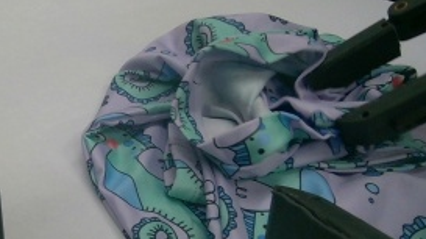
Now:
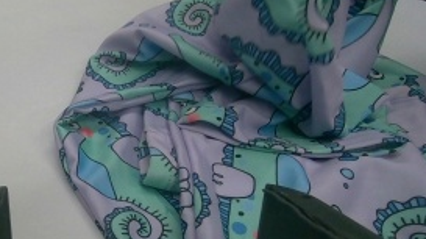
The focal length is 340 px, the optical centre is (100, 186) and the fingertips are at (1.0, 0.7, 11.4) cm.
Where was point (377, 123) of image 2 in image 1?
[401, 141]
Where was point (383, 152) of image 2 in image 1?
[408, 167]
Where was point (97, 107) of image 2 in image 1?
[123, 119]
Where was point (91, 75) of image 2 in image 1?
[116, 90]
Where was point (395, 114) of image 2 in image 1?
[418, 130]
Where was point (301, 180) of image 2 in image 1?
[326, 194]
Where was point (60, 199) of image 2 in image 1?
[87, 208]
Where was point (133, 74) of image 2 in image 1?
[156, 89]
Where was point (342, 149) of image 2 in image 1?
[366, 164]
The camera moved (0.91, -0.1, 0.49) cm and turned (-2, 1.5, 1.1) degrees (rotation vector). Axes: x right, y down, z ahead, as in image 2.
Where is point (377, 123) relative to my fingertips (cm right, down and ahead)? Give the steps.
Match in image 1: (401, 141)
Lens distortion: small
Corrected for the turn = (401, 141) rotated by (2, -1.5, -1.1) degrees = (386, 124)
Shift in x = 386 - 377 = 9 px, too small to triangulate
Depth by eye ≈ 19.6 cm
Right of the camera ≈ 16.2 cm
Down from the camera ≈ -3.6 cm
From the fingertips = (right, down, depth) - fingertips = (16.2, -3.6, 19.6) - (1.0, 0.7, 11.4) = (15.2, -4.3, 8.2) cm
Between the fingers? no
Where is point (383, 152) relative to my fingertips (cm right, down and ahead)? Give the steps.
Match in image 1: (408, 167)
Lens distortion: small
Corrected for the turn = (408, 167) rotated by (2, -1.5, -1.1) degrees = (392, 150)
Shift in x = 392 - 383 = 9 px, too small to triangulate
Depth by eye ≈ 17.0 cm
Right of the camera ≈ 14.3 cm
Down from the camera ≈ -1.7 cm
From the fingertips = (right, down, depth) - fingertips = (14.3, -1.7, 17.0) - (1.0, 0.7, 11.4) = (13.3, -2.4, 5.6) cm
Between the fingers? no
